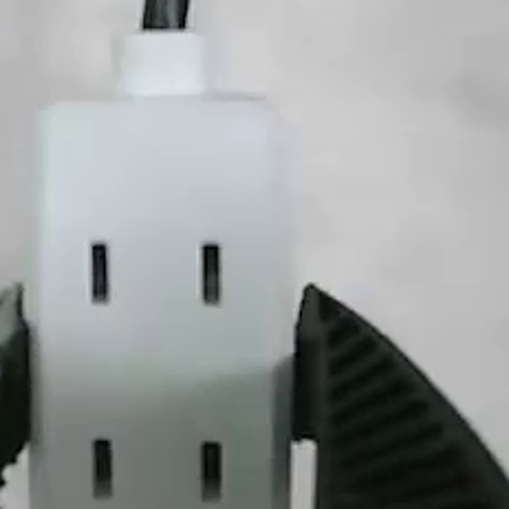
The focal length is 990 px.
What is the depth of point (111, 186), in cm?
11.2
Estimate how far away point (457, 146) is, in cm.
15.6
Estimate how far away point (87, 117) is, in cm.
11.2
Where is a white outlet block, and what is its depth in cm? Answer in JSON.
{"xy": [157, 241], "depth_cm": 11.1}
